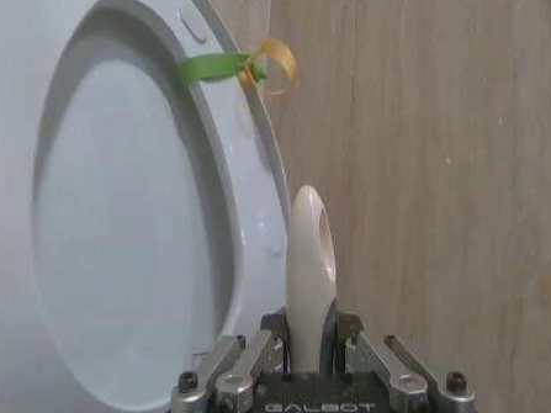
### How far off is point (x=525, y=323) from whoever took this picture?
Around 58.6 centimeters.

### What is the distance between the camera and point (x=220, y=64)?
The camera is 50.4 centimeters from point (x=220, y=64).

### Does the camera see point (x=257, y=122) at a greater distance than point (x=154, y=171)? True or false?
true

### Estimate depth: point (x=118, y=268).
Point (x=118, y=268) sits about 41.7 centimeters away.

### Can you tell me which is farther away, point (x=467, y=208) or point (x=185, y=80)?
The farther one is point (x=467, y=208).

